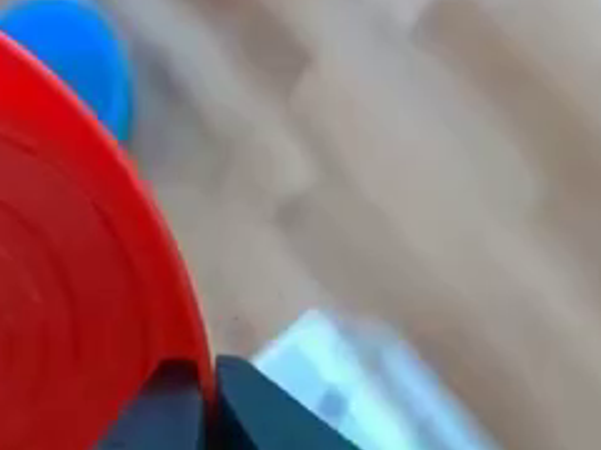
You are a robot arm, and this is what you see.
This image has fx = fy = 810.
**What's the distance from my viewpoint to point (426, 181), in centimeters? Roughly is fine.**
46 centimeters

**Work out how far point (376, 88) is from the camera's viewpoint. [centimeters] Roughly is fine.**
47 centimeters

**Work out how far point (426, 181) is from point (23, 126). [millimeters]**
348 millimeters

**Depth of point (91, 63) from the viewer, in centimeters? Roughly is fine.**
50 centimeters

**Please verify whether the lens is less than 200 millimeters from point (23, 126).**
yes

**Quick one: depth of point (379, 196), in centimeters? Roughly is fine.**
46 centimeters

